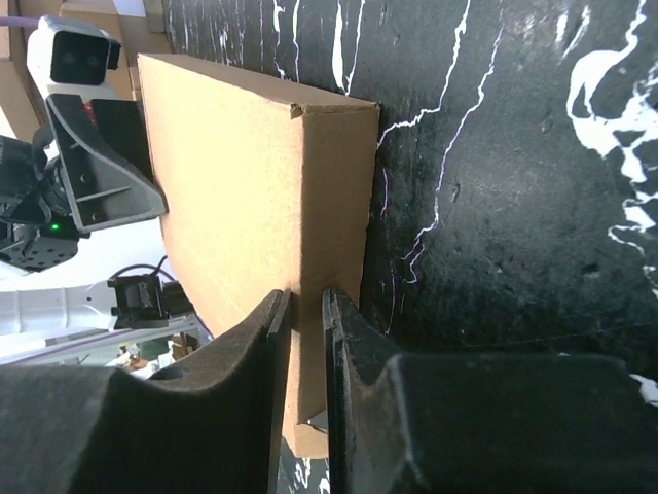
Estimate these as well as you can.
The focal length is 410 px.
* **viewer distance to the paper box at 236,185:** 7 inches
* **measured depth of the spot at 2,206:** 13 inches
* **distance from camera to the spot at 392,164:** 5 inches
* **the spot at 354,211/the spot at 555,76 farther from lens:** the spot at 354,211
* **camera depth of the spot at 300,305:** 6 inches
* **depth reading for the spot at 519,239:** 4 inches
